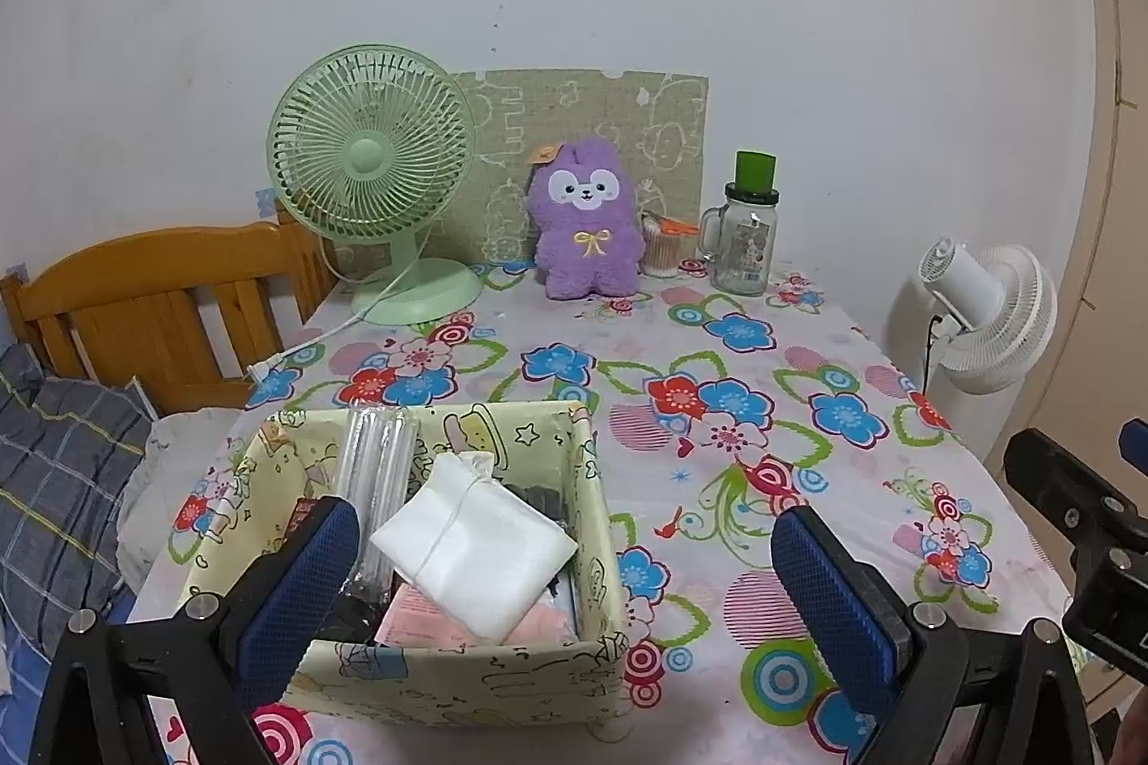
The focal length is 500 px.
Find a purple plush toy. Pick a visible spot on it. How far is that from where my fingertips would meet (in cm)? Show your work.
Where the fingertips would meet: pixel (560, 489), depth ~ 13.1 cm
Purple plush toy: pixel (584, 219), depth ~ 60.0 cm
Ahead = object depth - fingertip depth = 60.0 - 13.1 = 46.9 cm
Right of the fingertips ~ 2.8 cm
Down from the fingertips ~ -20.8 cm
Distance = sqrt(ahead**2 + right**2 + down**2) = sqrt(46.9**2 + 2.8**2 + (-20.8)**2) = 51.4 cm
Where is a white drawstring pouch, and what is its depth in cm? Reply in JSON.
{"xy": [477, 547], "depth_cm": 23.0}
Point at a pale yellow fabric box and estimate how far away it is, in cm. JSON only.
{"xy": [477, 665], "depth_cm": 15.5}
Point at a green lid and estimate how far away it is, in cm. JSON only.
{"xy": [755, 172], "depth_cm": 56.3}
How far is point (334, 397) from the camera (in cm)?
45.4
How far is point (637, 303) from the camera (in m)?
0.61
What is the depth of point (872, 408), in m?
0.42
